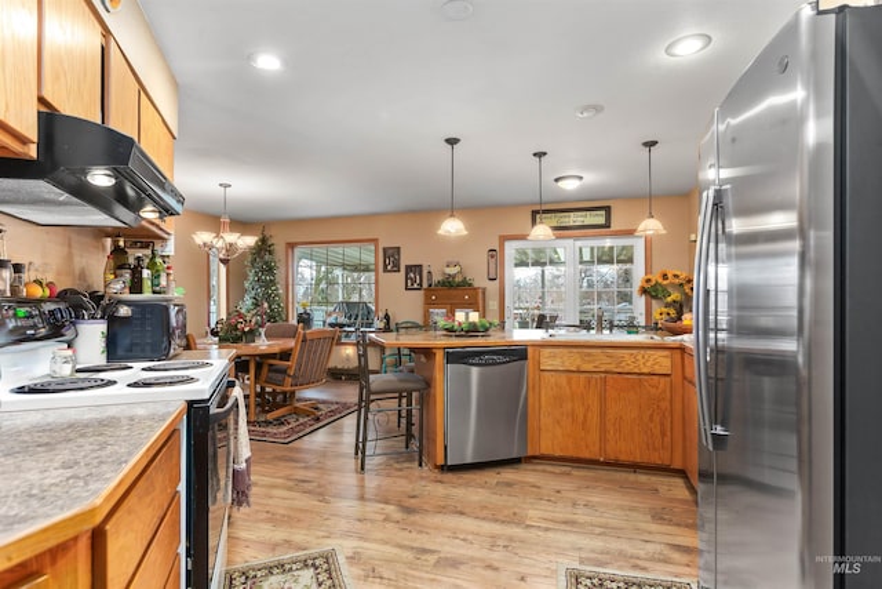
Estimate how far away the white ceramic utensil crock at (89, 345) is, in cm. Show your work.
Endpoints: (90, 319), (90, 365)
True size ≈ 20.2 cm
Size in pixels = 365 − 319 = 46 px
Focal length ≈ 470 px
Distance = focal length × true size ÷ size in pixels = 470 × 20.2 ÷ 46 = 206.4 cm
